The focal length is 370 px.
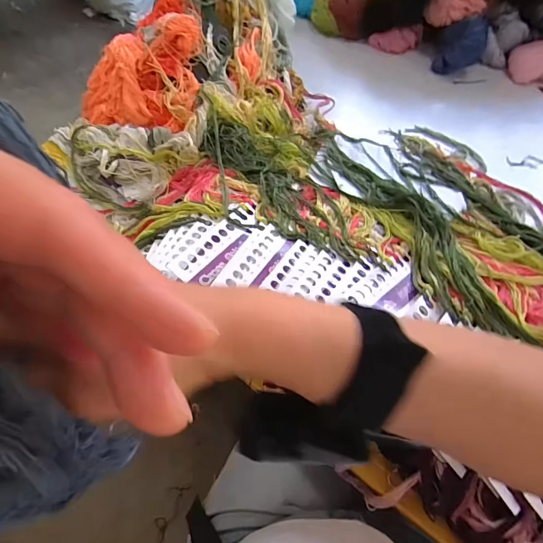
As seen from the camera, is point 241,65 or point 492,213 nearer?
point 492,213

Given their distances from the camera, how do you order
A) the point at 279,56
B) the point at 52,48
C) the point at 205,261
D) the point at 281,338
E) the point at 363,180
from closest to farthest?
1. the point at 281,338
2. the point at 205,261
3. the point at 363,180
4. the point at 279,56
5. the point at 52,48

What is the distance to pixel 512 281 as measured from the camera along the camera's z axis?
0.434 meters

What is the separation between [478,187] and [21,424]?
0.651 meters

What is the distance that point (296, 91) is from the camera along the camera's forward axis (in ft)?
2.196

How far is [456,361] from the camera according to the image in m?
0.170

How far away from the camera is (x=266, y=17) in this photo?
0.655 metres

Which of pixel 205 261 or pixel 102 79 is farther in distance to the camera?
pixel 102 79

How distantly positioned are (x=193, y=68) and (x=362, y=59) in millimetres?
401

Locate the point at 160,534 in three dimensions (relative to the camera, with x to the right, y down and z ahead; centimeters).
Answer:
(-27.7, 65.8, 91.8)

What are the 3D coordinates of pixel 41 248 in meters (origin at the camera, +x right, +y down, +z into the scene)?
(-0.042, -0.004, 0.066)

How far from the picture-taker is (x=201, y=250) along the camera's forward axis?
42.1 centimetres

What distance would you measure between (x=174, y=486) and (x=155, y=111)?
0.904 meters

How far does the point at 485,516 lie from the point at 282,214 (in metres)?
0.364

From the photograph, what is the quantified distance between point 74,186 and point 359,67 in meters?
0.633

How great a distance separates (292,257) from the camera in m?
0.432

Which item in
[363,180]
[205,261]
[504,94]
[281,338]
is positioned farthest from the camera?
[504,94]

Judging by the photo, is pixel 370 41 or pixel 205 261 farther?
pixel 370 41

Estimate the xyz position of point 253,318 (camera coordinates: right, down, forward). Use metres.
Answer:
(-0.007, 0.019, 0.148)

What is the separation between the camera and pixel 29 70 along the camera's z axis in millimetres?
1878

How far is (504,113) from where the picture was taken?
726 mm

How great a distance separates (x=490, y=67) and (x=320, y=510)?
0.869 m

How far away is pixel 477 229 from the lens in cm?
48.2
